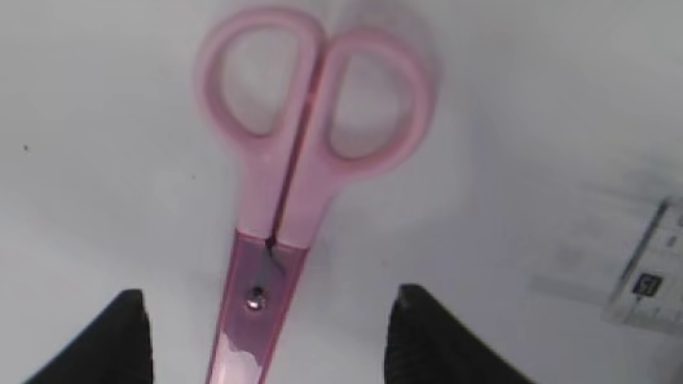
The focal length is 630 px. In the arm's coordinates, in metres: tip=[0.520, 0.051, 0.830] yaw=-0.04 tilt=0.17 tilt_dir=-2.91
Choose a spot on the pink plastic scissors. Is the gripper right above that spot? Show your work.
Pink plastic scissors: pixel (287, 198)
Going straight down, the gripper lands at: (288, 206)
Offset right in the image ≈ -0.001 m
Offset up in the image ≈ 0.002 m
Image right, in the arm's axes = (cos(yaw), sin(yaw)) = (cos(-0.04), sin(-0.04)) = (0.999, -0.040)
Image up, in the arm's axes = (-sin(yaw), cos(yaw)) = (0.040, 0.999)
Move = offset right × image right + offset up × image up = -0.001 × (0.999, -0.040) + 0.002 × (0.040, 0.999) = (-0.001, 0.002) m
Goal = tip + move = (0.520, 0.051) + (-0.001, 0.002) = (0.519, 0.053) m
Length of the move = √((-0.001)² + 0.002²) = 0.002 m
Lined up (within 0.02 m)? 0.002 < 0.02, so yes
